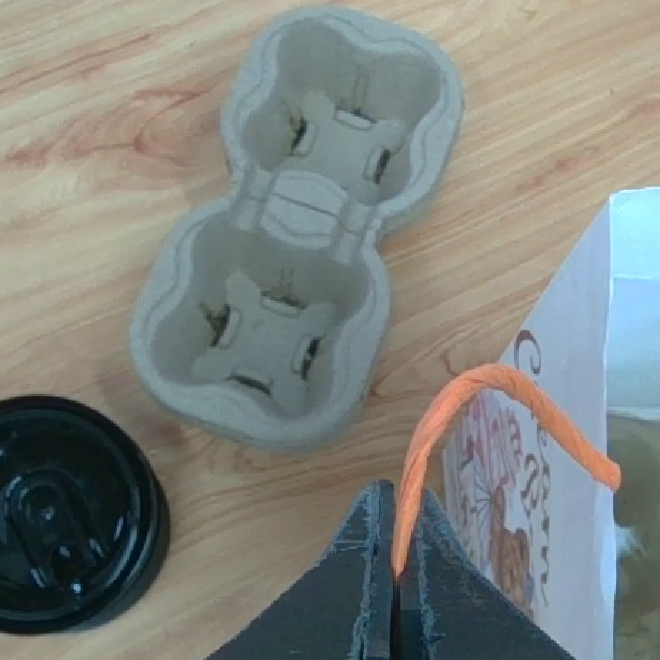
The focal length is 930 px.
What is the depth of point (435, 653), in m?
0.081
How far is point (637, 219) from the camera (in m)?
0.216
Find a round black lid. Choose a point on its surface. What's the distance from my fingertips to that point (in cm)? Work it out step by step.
Where the fingertips would meet: pixel (396, 513), depth: about 14.9 cm
Round black lid: pixel (42, 526), depth: about 36.1 cm
Ahead = object depth - fingertip depth = 36.1 - 14.9 = 21.2 cm
Right of the fingertips: about -14.0 cm
Down from the fingertips: about 3.2 cm
Distance = sqrt(ahead^2 + right^2 + down^2) = sqrt(21.2^2 + (-14.0)^2 + 3.2^2) = 25.6 cm
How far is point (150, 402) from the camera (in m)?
0.455
